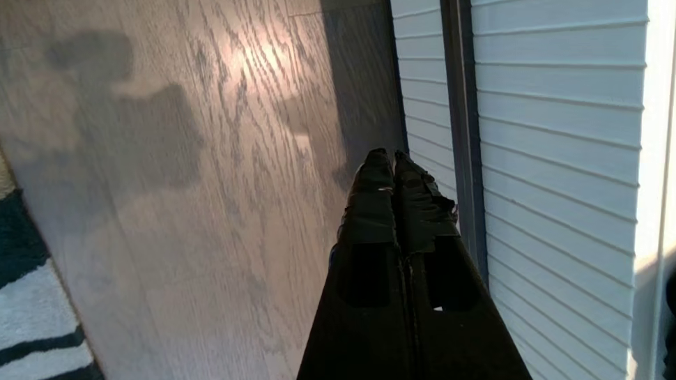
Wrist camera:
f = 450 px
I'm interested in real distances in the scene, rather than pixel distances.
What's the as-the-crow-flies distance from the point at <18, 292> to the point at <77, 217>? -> About 11.7 cm.
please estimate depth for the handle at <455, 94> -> About 36.6 cm.
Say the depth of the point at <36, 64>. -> About 50.0 cm.
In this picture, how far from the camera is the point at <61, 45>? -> About 50.1 cm.
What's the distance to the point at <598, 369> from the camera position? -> About 29.4 cm.
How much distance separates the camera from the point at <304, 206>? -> About 63.1 cm.
